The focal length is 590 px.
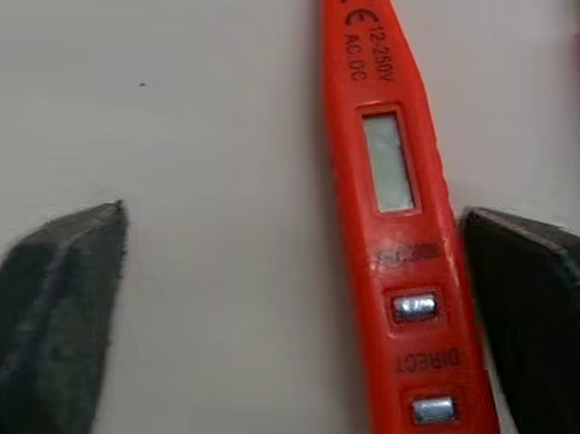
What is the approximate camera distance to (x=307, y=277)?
9.2cm

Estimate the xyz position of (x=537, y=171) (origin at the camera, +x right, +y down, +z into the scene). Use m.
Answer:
(0.045, -0.008, 0.105)

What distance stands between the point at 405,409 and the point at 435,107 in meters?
0.056

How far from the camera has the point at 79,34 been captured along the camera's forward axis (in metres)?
0.109

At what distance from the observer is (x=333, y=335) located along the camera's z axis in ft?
0.294

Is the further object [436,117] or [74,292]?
[436,117]

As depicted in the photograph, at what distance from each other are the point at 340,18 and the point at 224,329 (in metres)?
0.059

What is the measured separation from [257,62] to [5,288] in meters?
0.058

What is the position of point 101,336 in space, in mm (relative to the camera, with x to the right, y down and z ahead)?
(-28, 18, 86)

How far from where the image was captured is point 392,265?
9.0cm

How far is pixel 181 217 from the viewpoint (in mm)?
97

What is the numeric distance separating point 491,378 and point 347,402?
0.075ft

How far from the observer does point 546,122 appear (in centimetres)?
10.8

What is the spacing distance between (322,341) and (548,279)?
3.4cm

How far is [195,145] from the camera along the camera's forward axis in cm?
10.1

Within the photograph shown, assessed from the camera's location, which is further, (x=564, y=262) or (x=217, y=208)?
(x=217, y=208)

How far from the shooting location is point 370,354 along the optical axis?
0.288ft

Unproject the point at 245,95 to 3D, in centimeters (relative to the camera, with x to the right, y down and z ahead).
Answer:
(-0.8, -2.1, 10.2)

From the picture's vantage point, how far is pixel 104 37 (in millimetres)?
109
